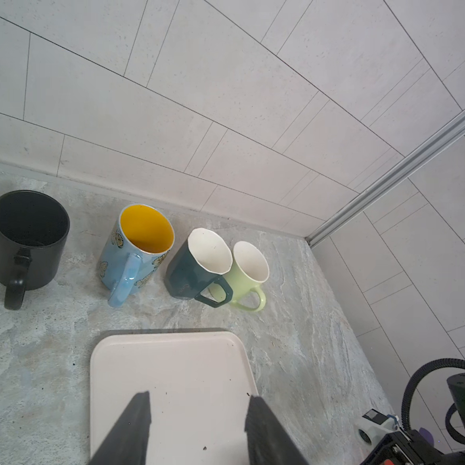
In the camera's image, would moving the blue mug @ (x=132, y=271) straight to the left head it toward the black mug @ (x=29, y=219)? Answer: yes
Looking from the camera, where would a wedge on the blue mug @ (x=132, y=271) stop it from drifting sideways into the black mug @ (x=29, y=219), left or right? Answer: left
